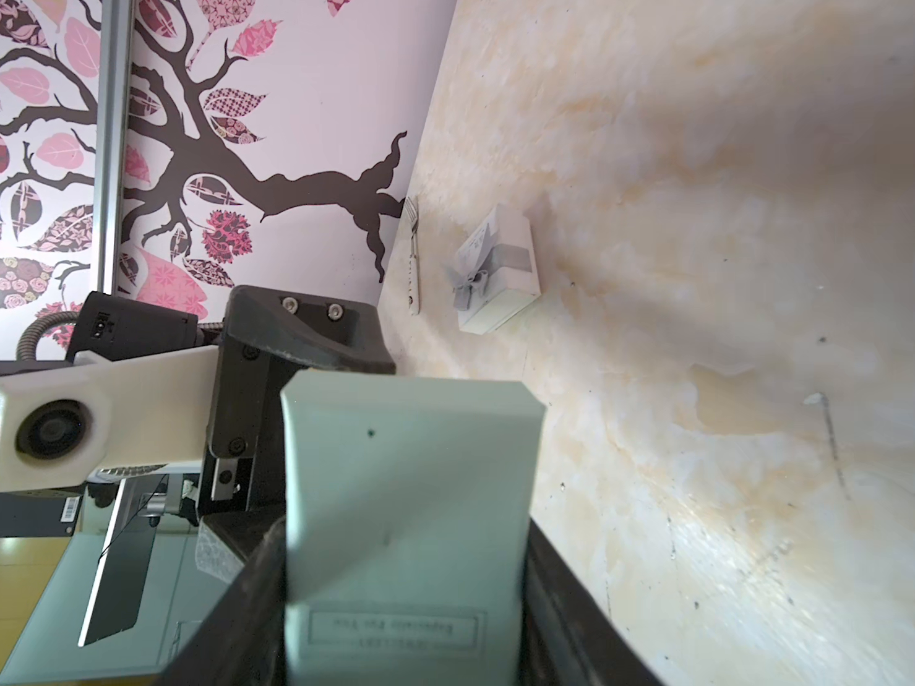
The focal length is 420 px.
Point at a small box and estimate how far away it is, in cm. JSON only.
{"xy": [498, 287], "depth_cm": 30.8}
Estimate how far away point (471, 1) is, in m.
0.554
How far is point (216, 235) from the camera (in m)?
0.690
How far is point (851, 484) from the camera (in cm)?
14.7
